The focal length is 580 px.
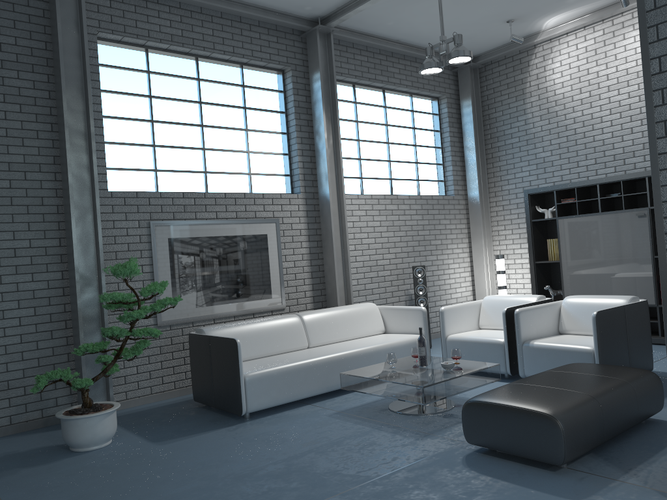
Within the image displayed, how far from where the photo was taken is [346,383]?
4.71 m

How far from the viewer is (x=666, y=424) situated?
147 inches

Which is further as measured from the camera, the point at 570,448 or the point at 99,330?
the point at 99,330

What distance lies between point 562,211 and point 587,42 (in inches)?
86.2

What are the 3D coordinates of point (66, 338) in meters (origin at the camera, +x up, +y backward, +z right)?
(-0.77, -5.02, -2.32)

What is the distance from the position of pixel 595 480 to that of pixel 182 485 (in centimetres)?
224

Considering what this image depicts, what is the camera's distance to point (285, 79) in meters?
6.83

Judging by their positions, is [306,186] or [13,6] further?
[306,186]

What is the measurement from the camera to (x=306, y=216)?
675cm

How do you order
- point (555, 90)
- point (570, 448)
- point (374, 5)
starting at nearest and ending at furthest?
1. point (570, 448)
2. point (374, 5)
3. point (555, 90)

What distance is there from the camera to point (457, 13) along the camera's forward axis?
6825mm

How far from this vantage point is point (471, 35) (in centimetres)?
758

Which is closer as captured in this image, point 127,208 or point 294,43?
point 127,208

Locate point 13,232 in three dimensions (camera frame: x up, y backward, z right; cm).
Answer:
(14, -481, -267)

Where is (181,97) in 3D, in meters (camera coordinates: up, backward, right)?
(1.60, -6.05, -1.59)

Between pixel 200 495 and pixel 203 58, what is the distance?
462 cm

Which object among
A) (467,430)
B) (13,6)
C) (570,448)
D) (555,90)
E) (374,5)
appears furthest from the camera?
(555,90)

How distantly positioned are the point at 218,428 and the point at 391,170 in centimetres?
460

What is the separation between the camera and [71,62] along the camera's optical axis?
4.98 m

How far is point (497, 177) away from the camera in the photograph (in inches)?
334

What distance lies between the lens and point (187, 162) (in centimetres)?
605

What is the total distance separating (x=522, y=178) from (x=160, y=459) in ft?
20.6

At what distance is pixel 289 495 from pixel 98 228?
9.84 feet
